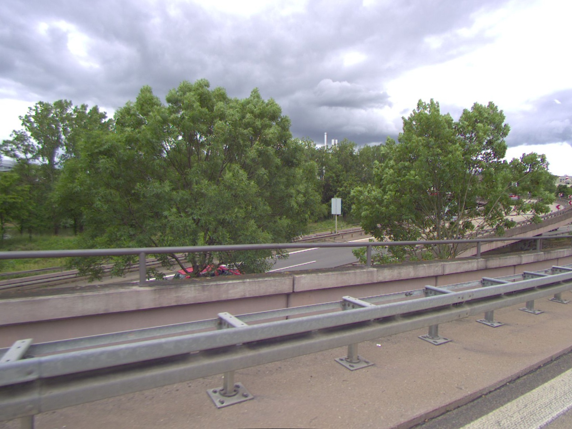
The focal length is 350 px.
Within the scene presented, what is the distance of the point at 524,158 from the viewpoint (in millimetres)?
13125

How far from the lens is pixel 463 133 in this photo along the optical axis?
12947 millimetres

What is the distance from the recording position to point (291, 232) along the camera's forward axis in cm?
1171

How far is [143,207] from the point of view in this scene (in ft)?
35.8

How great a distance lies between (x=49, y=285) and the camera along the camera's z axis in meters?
19.7

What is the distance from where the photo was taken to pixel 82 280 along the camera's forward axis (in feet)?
67.3

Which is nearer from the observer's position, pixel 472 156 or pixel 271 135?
pixel 271 135

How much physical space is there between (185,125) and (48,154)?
62.1m

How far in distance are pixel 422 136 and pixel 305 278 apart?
32.5ft

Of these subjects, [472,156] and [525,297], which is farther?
[472,156]

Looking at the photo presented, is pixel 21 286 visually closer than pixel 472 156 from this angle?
No

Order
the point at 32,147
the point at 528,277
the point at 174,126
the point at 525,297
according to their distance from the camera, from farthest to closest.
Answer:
the point at 32,147 → the point at 174,126 → the point at 525,297 → the point at 528,277

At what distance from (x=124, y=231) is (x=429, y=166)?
385 inches

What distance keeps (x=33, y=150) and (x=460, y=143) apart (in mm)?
69553

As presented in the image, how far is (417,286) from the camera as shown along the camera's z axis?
18.5 ft

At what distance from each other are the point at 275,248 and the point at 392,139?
21.9ft

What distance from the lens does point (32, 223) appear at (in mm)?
47463

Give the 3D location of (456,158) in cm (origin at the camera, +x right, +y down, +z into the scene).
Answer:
(554, -175, 1154)

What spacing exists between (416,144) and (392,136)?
1.96 meters

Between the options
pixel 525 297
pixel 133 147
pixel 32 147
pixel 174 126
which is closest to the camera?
pixel 525 297

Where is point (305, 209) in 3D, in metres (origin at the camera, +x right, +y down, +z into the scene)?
(0.63, -0.16, 11.37)

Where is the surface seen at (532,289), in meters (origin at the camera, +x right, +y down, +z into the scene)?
(3.47, 1.02, 5.02)

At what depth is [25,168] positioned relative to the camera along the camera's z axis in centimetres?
5501
